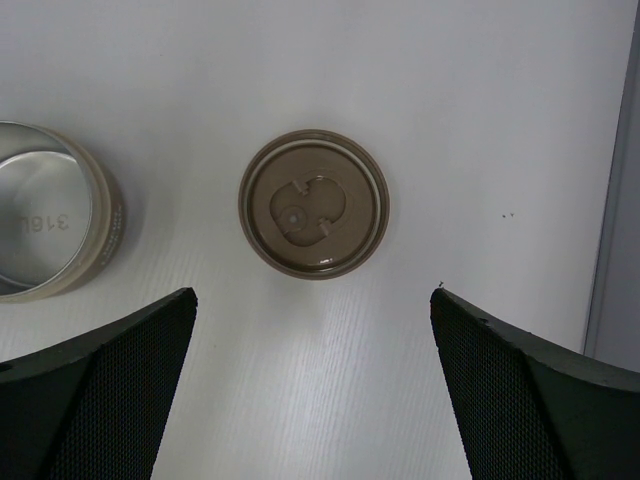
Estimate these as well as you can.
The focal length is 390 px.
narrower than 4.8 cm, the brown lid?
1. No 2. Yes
1. No
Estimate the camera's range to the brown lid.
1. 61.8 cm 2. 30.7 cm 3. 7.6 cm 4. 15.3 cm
2. 30.7 cm
